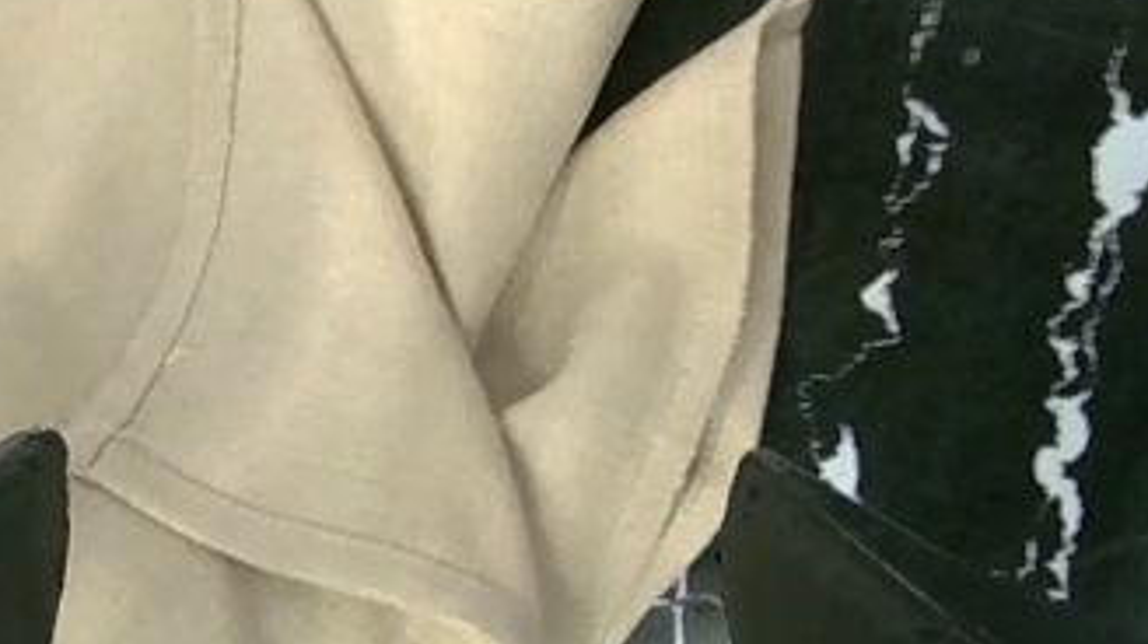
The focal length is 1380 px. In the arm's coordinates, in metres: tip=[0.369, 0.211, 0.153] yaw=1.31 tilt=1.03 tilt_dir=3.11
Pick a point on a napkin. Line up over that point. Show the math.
Napkin: at (169, 215)
Where the gripper would land: (609, 467)
Error right in the picture ≈ -0.105 m
Error up in the picture ≈ 0.059 m
Picture right, in the arm's axes = (cos(yaw), sin(yaw)) = (cos(1.31), sin(1.31)) = (0.258, 0.966)
Picture up, in the arm's axes = (-sin(yaw), cos(yaw)) = (-0.966, 0.258)
Move = error right · picture right + error up · picture up = -0.105 · (0.258, 0.966) + 0.059 · (-0.966, 0.258) = (-0.084, -0.086) m
Target = tip + move = (0.369, 0.211) + (-0.084, -0.086) = (0.285, 0.125) m
Length of the move = √((-0.084)² + (-0.086)²) = 0.120 m
Already lined up (within 0.02 m)? 0.120 ≥ 0.02, so no
